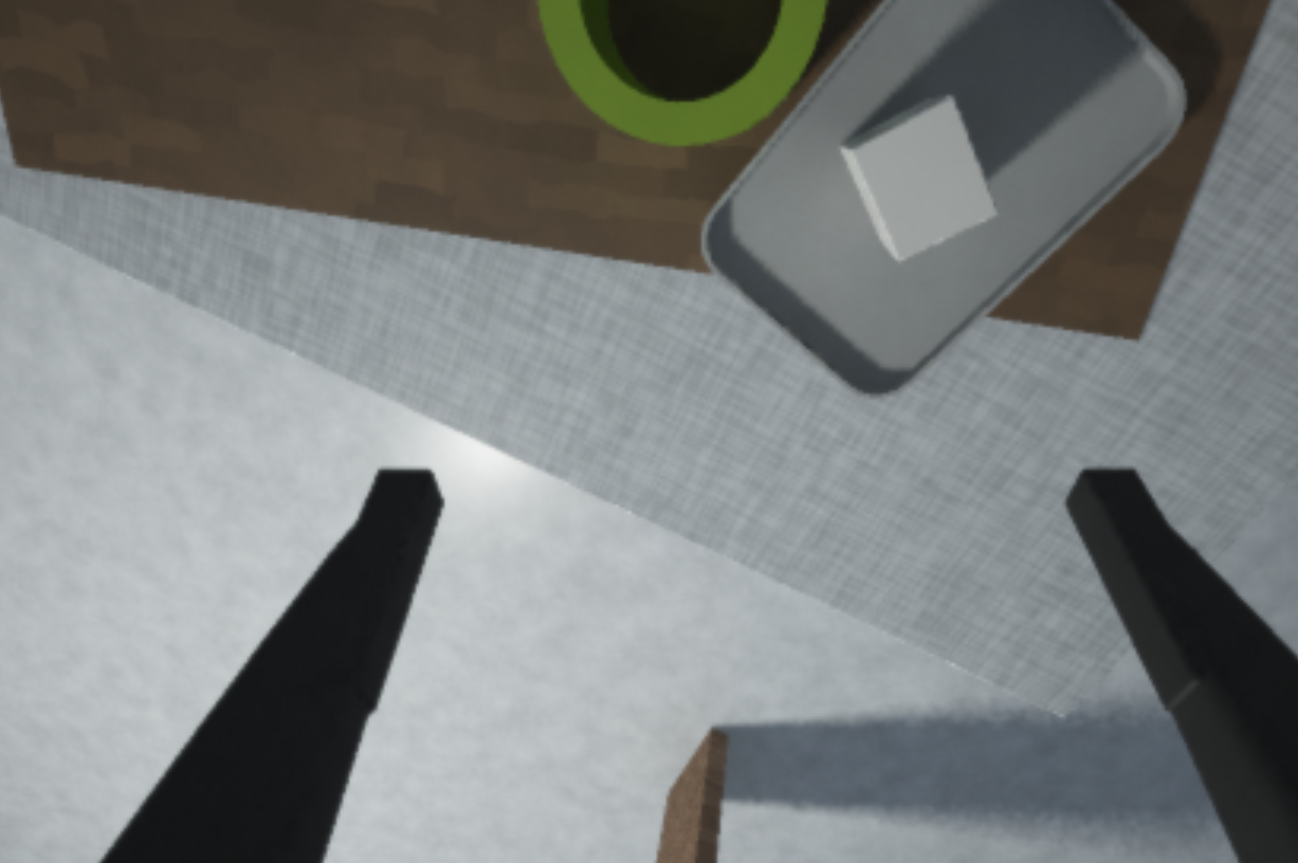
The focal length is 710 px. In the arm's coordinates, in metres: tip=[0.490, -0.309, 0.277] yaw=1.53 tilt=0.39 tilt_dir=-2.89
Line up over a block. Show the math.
Block: at (918, 176)
Spot straight below the gripper: (774, 246)
Gap right in the picture: about 0.053 m
Gap up in the picture: about 0.036 m
Picture right, in the arm's axes = (cos(yaw), sin(yaw)) = (cos(1.53), sin(1.53)) = (0.041, 0.999)
Picture up, in the arm's axes = (-sin(yaw), cos(yaw)) = (-0.999, 0.041)
Move = gap right * picture right + gap up * picture up = 0.053 * (0.041, 0.999) + 0.036 * (-0.999, 0.041) = (-0.034, 0.054) m
Target = tip + move = (0.490, -0.309) + (-0.034, 0.054) = (0.456, -0.255) m
Distance to move = sqrt((-0.034)^2 + 0.054^2) = 0.064 m
Lined up to begin with (within 0.02 m)? 0.064 >= 0.02, so no
